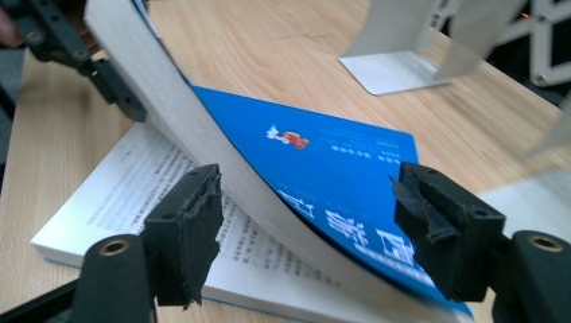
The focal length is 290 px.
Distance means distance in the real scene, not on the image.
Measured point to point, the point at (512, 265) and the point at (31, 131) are 13.1 inches apart.
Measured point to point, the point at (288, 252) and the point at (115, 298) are 5.8 inches apart.
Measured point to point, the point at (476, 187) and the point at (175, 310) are 10.6 inches apart.
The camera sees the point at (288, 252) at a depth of 7.5 inches.
